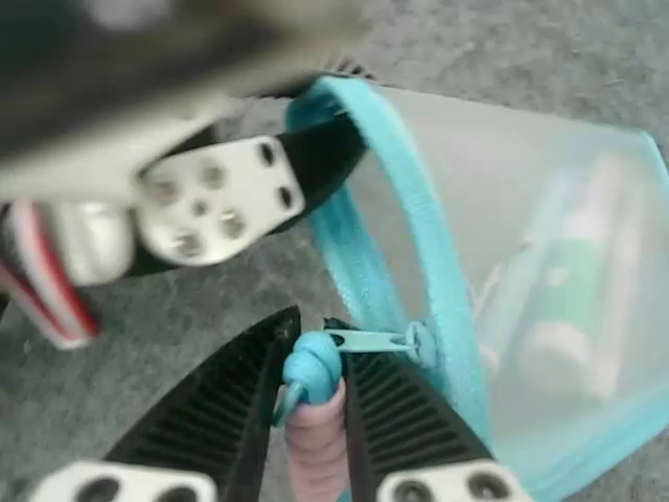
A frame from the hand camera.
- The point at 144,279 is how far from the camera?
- 22.7 centimeters
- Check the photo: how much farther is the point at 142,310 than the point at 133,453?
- 14.9 centimeters
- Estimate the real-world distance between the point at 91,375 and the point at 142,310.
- 3.7 centimeters
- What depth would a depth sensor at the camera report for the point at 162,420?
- 8.6 centimeters
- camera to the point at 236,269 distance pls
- 23.5 centimeters
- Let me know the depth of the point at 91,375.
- 22.1 centimeters
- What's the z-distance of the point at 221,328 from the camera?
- 23.2 centimeters
